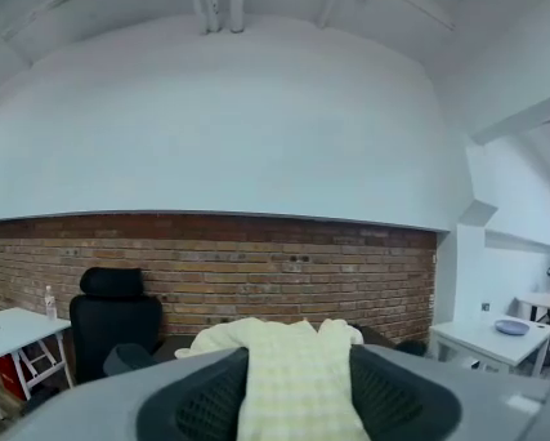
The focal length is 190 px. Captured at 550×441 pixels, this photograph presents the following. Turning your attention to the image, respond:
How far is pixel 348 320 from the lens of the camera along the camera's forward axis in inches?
42.03

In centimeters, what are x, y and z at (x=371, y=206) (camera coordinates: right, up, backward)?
(56.2, 9.4, -106.6)

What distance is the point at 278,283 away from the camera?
1076 mm

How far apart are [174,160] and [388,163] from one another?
4.096 ft

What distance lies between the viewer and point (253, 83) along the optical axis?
3.695 feet

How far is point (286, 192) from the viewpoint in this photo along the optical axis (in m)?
1.028

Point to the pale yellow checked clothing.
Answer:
(298, 437)

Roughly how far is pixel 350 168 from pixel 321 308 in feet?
2.837

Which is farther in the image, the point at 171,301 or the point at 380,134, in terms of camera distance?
the point at 380,134

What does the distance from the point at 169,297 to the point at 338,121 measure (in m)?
1.439

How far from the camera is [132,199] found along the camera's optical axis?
94.8cm

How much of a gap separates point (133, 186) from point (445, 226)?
198.3 cm

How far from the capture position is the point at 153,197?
0.960 m

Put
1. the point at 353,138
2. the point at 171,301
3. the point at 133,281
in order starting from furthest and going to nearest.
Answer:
the point at 353,138, the point at 171,301, the point at 133,281

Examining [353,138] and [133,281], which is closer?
[133,281]

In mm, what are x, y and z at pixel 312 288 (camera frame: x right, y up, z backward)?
(218, -399, -1086)

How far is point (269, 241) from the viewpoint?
3.640 ft

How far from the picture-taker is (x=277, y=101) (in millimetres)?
1118
